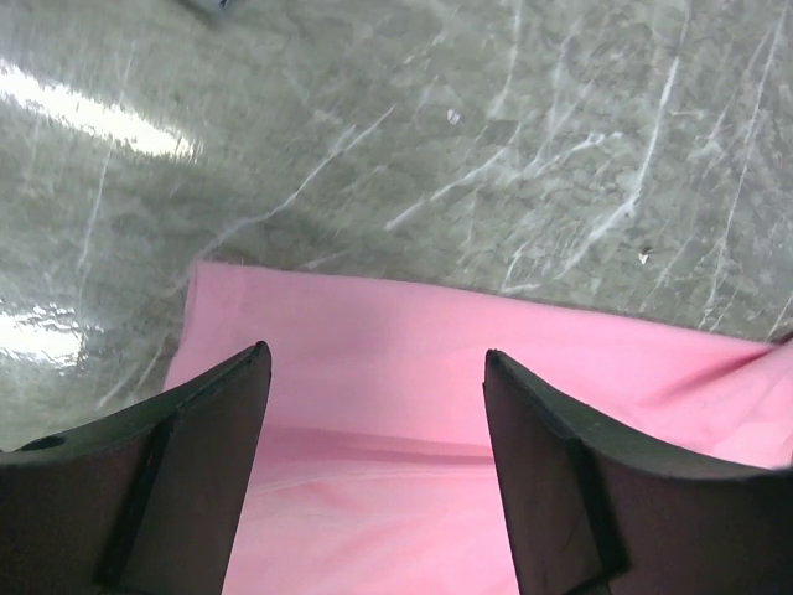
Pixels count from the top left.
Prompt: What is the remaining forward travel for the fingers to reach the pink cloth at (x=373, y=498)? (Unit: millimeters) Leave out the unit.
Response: 6

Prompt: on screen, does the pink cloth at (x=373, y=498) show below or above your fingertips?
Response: below

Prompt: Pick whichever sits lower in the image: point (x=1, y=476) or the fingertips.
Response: point (x=1, y=476)

